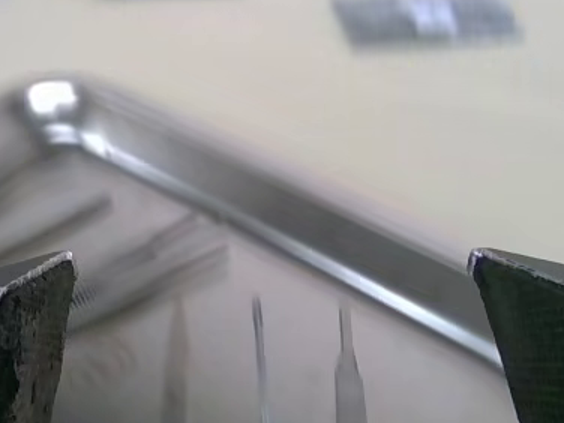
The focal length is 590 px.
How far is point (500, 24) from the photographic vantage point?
39.6 cm

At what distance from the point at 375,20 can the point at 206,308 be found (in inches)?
9.84

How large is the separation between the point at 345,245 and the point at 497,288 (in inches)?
5.50

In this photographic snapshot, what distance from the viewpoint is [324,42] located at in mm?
396

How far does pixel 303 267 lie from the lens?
0.784 feet

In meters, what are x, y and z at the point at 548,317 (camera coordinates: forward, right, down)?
(0.082, 0.035, 0.014)

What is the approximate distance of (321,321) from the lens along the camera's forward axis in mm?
219

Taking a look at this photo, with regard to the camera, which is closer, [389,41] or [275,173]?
[275,173]

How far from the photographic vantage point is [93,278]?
0.23 metres

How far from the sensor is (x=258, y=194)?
25.5 cm

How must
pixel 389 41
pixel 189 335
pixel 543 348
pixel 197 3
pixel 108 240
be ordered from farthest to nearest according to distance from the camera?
pixel 197 3, pixel 389 41, pixel 108 240, pixel 189 335, pixel 543 348

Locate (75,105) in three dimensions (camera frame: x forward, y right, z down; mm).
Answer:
(291, -104, -54)

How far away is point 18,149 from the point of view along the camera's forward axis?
280 millimetres

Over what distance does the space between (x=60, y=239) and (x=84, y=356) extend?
2.59 inches

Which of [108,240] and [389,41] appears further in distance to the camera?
[389,41]

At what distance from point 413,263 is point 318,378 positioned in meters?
0.06

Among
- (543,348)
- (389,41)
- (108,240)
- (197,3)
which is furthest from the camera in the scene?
(197,3)

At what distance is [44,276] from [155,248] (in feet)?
0.55

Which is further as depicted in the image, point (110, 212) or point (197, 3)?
point (197, 3)

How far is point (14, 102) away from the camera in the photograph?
0.29 meters

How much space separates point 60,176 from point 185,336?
114 mm

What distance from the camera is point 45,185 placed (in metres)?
0.27

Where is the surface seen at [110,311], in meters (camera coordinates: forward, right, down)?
(0.222, -0.066, 0.038)
